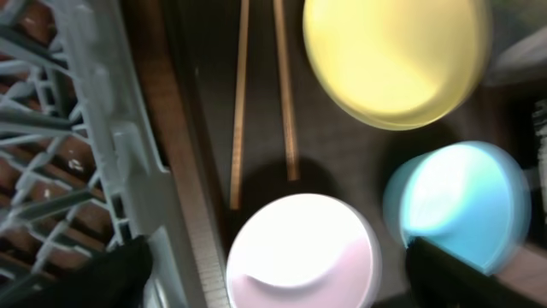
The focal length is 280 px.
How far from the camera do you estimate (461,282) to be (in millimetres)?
65

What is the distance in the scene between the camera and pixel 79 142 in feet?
0.698

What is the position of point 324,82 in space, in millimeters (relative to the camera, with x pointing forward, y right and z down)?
(252, 44, -65)

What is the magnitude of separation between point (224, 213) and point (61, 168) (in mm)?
131

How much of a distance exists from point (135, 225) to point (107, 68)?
0.332 feet

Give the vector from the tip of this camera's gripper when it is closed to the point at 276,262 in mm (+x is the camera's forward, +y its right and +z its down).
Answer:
(155, 2, 64)

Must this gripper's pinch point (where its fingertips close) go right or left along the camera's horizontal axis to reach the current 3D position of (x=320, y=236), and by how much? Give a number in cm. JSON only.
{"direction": "right", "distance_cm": 4.2}

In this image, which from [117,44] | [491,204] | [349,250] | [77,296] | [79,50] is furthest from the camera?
[491,204]

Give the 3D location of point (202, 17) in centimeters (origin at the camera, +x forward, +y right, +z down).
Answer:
(23.9, -6.3, -11.8)

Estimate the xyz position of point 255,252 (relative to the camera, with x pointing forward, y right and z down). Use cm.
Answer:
(24.0, -1.7, 8.5)

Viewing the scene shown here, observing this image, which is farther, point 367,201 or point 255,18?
point 367,201

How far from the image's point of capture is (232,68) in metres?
0.245

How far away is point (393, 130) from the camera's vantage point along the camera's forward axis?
10.91 inches

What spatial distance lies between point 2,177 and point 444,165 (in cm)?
38.4

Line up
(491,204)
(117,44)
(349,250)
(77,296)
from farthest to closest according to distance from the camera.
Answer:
(491,204) → (349,250) → (117,44) → (77,296)

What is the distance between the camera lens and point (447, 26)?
277 mm

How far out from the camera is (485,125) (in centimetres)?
30.0

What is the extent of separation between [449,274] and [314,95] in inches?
8.23

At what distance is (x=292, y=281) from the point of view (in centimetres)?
25.6

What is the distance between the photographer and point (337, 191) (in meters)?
0.267

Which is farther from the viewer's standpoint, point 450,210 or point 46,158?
point 450,210

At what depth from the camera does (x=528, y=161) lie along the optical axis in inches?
12.24

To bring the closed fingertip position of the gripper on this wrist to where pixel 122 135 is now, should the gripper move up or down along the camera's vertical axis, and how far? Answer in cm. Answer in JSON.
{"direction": "up", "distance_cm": 4.5}

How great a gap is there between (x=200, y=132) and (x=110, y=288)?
0.175m

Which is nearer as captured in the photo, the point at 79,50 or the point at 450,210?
the point at 79,50

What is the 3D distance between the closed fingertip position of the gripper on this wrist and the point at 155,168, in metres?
0.136

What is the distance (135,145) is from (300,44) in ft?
0.547
